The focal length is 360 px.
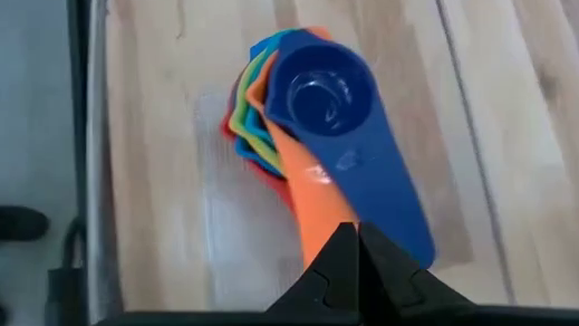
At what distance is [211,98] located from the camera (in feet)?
0.862

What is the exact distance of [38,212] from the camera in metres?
0.891

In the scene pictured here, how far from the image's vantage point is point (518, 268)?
9.14 inches

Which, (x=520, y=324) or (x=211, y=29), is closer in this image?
(x=520, y=324)

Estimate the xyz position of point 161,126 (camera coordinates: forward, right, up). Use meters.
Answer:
(0.257, -0.087, 0.025)

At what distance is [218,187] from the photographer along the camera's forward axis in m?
0.246

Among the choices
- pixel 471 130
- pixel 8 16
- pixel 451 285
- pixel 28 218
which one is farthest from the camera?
pixel 8 16

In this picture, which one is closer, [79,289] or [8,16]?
[79,289]

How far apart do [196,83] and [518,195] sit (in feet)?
0.796

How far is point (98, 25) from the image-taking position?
276mm

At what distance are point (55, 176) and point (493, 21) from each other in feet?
3.367

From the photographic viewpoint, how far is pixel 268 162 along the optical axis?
18.0 cm

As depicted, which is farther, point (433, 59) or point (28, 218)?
point (28, 218)

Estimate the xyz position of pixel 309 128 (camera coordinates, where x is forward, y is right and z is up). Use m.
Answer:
(0.175, 0.010, 0.016)

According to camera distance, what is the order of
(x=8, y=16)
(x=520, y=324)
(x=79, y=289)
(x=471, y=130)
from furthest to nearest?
(x=8, y=16) > (x=471, y=130) > (x=79, y=289) > (x=520, y=324)

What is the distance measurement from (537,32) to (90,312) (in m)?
0.372

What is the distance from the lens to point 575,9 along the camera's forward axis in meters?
0.287

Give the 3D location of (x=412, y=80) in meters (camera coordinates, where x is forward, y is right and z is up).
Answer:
(0.268, 0.092, 0.061)

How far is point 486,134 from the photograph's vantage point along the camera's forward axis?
0.844ft

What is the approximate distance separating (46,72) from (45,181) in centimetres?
30.9

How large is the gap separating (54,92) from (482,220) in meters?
1.119

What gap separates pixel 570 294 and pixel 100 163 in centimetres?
32.8

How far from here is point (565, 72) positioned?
0.891 ft
